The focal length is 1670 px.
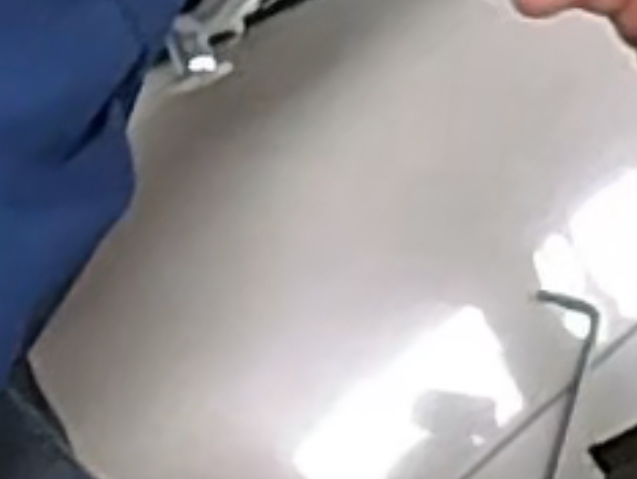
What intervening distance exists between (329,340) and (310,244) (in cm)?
5.4

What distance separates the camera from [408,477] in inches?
36.13

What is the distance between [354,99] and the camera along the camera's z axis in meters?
0.935

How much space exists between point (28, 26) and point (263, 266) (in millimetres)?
524

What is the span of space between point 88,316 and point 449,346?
19.7 cm

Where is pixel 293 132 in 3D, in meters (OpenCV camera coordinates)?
(-0.014, -0.059, 0.931)

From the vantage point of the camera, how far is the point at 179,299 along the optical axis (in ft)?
3.007

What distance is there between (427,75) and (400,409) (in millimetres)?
186

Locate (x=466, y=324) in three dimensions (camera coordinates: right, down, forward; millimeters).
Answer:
(82, 47, 930)

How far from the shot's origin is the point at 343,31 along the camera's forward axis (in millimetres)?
934

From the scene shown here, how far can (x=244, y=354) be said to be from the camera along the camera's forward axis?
922 mm

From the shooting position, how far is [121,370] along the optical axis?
90.0 centimetres

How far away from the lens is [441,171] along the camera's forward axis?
3.069 ft

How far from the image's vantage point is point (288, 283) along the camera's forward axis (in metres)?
0.930

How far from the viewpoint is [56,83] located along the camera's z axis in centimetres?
42.2

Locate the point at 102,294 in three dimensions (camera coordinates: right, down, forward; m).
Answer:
(-0.115, 0.029, 0.905)

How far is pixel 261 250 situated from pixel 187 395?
0.291 ft

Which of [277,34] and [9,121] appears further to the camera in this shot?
[277,34]

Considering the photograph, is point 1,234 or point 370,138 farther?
point 370,138

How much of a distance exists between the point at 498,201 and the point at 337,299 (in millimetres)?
105

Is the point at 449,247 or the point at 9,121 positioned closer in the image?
the point at 9,121
